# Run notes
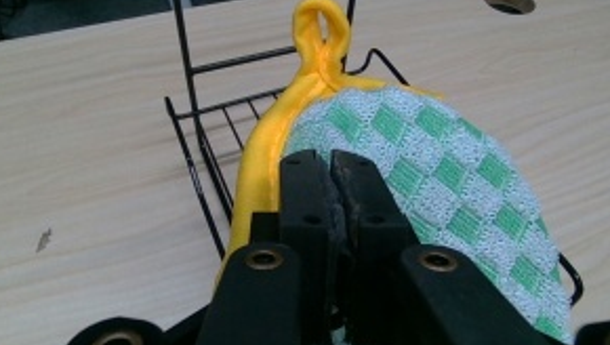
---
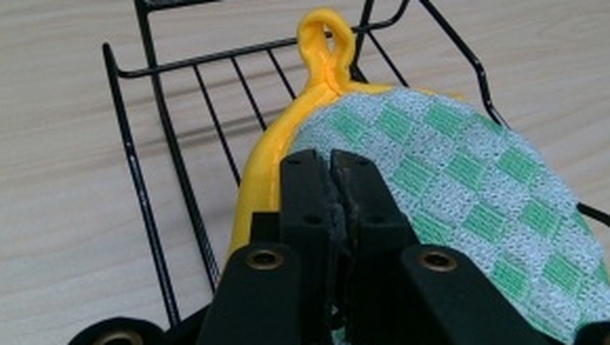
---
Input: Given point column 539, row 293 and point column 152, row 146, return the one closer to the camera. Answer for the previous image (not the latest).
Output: Point column 539, row 293.
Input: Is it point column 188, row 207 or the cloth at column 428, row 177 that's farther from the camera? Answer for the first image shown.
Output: Point column 188, row 207.
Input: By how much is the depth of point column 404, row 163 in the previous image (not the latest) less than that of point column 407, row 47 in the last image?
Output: 14.2 centimetres.
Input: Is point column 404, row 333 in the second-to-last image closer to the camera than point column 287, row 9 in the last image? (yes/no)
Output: Yes.
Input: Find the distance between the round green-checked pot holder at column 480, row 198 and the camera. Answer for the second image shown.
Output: 12.7 centimetres.
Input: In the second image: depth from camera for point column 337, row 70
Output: 15.8 centimetres.
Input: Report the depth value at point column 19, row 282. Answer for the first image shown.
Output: 24.4 centimetres.
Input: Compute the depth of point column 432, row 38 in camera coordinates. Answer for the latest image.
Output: 27.8 centimetres.
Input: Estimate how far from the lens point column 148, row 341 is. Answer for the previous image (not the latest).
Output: 5.8 centimetres.
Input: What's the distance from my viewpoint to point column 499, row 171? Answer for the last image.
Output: 13.4 centimetres.
